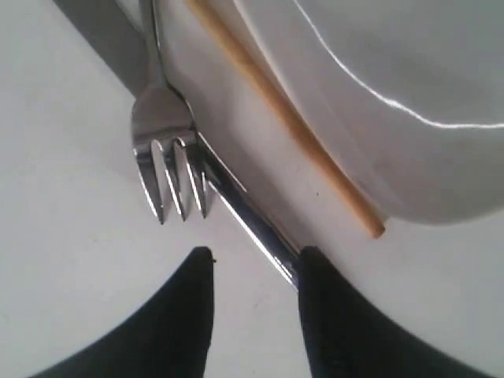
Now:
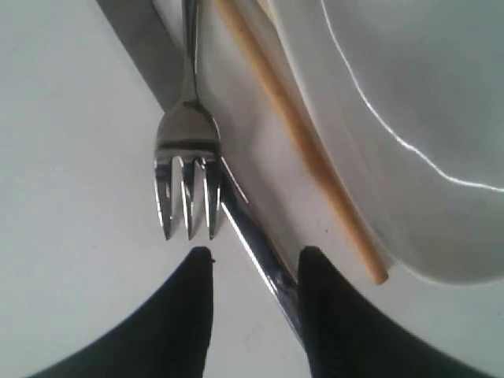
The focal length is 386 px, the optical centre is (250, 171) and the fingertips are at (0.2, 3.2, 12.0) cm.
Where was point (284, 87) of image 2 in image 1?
[253, 57]
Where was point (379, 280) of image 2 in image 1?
[376, 234]
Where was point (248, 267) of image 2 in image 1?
[246, 241]
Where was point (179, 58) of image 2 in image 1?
[142, 42]
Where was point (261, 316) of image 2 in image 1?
[267, 287]
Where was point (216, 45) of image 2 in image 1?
[176, 21]
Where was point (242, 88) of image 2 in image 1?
[209, 63]
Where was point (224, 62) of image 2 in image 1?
[188, 38]
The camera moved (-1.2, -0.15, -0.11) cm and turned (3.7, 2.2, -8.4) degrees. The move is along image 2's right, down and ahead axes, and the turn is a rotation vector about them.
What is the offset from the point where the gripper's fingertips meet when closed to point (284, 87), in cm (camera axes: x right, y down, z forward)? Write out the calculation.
In image 1: (253, 57)
Lens distortion: small
With the camera's turn undone = (253, 57) rotated by (-3.7, -2.2, 8.4) degrees = (253, 84)
Shift in x = 253 - 284 = -31 px
Pixels from centre = 253 - 250 = 3 px
Depth = (focal length * move right - pixels from centre * move ahead) / shift = (386 * (-1.2) - 3 * (-0.11)) / (-31) = (-463.2 - (-0.33)) / (-31) = -462.87 / (-31) = 14.9 cm
Right of the camera = (x - centre x) * depth / focal length = (284 - 250) * 14.9 / 386 = 1.3 cm
Down from the camera = (y - centre y) * depth / focal length = (87 - 171) * 14.9 / 386 = -3.2 cm
From the fingertips = (right, down, depth) - fingertips = (1.3, -3.2, 14.9) - (0.2, 3.2, 12.0) = (1.1, -6.4, 2.9) cm
Is that point where the fingertips would close? no
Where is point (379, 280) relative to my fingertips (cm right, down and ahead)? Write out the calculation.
In image 1: (376, 234)
Lens distortion: small
With the camera's turn undone = (376, 234) rotated by (-3.7, -2.2, 8.4) degrees = (349, 276)
Shift in x = 349 - 379 = -30 px
Pixels from centre = 349 - 250 = 99 px
Depth = (focal length * move right - pixels from centre * move ahead) / shift = (386 * (-1.2) - 99 * (-0.11)) / (-30) = (-463.2 - (-10.89)) / (-30) = -452.31 / (-30) = 15.1 cm
Right of the camera = (x - centre x) * depth / focal length = (379 - 250) * 15.1 / 386 = 5.0 cm
Down from the camera = (y - centre y) * depth / focal length = (280 - 171) * 15.1 / 386 = 4.3 cm
From the fingertips = (right, down, depth) - fingertips = (5.0, 4.3, 15.1) - (0.2, 3.2, 12.0) = (4.8, 1.1, 3.1) cm
Is that point where the fingertips would close? no
